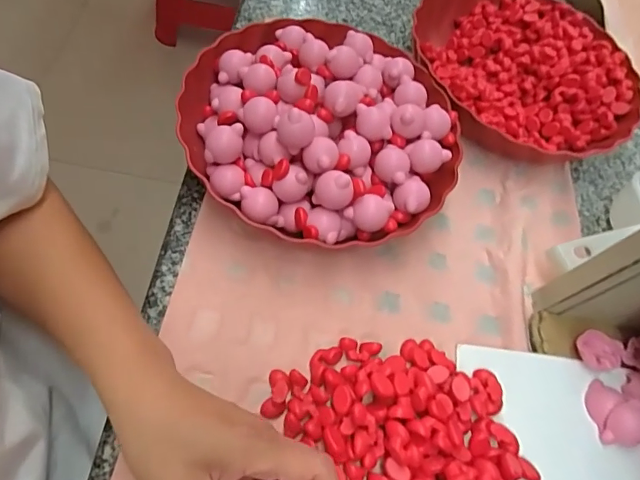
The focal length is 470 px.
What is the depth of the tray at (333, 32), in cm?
41.1
